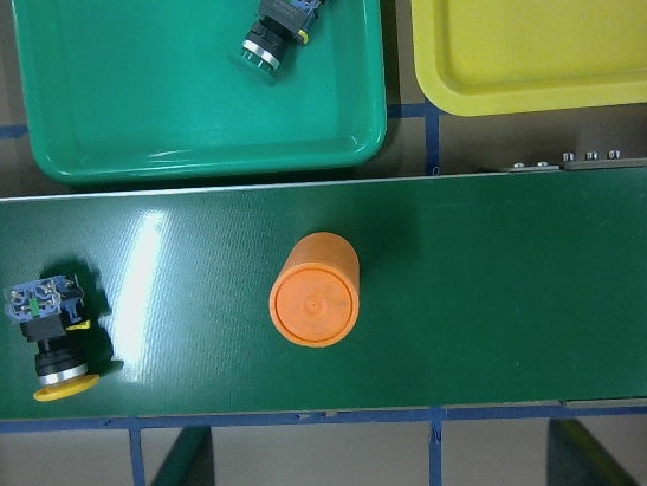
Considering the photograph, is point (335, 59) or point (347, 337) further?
point (335, 59)

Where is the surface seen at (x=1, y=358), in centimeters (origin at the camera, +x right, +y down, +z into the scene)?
(-21.5, 7.8, 37.2)

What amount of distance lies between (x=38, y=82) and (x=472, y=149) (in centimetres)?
31.4

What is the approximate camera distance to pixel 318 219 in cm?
34.6

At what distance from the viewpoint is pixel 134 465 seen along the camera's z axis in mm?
459

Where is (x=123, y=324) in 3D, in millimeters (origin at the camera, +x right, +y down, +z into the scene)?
(-131, 54, 365)

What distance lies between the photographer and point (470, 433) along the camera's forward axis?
1.439 ft

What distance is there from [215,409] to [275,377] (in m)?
0.046

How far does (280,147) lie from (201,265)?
10.7 centimetres

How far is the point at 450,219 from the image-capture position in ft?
1.117

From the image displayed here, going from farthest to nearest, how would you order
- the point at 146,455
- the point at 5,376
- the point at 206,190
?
the point at 146,455, the point at 5,376, the point at 206,190

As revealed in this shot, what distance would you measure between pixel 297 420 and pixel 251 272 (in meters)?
0.155

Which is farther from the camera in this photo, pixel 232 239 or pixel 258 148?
pixel 258 148

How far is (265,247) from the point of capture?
13.82 inches

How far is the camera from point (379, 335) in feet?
1.167

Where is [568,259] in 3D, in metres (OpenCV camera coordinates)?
(0.153, 0.010, 0.340)

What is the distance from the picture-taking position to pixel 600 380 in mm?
351

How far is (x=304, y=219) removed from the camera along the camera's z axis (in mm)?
346

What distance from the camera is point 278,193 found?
1.131 ft

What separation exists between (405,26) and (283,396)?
272 millimetres

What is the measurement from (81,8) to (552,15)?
337 mm

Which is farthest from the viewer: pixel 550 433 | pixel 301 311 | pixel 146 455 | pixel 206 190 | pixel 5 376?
pixel 146 455

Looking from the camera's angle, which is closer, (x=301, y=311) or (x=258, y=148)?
(x=301, y=311)
